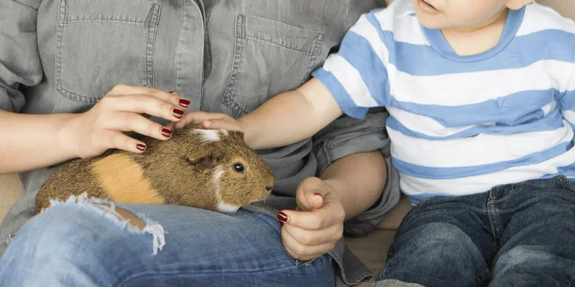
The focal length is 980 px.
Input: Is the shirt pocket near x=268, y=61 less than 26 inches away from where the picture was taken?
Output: no
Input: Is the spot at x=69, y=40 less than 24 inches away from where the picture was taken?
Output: no
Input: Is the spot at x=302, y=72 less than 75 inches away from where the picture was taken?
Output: yes
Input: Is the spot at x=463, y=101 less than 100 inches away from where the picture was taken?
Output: yes
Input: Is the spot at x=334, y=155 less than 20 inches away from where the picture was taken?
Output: no
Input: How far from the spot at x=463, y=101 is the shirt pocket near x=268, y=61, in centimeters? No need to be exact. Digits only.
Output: 23
